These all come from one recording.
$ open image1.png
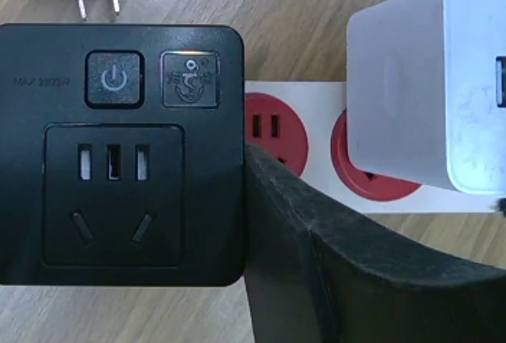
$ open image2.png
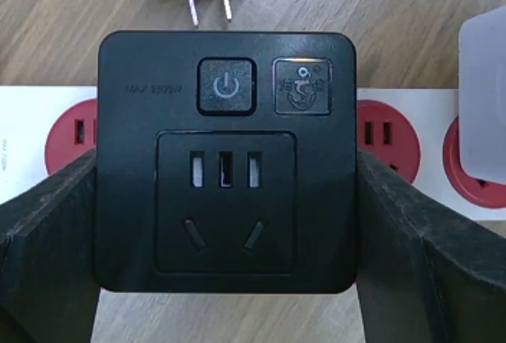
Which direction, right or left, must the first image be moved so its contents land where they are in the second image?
right

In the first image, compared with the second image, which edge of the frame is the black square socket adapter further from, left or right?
right

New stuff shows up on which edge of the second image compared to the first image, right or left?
left

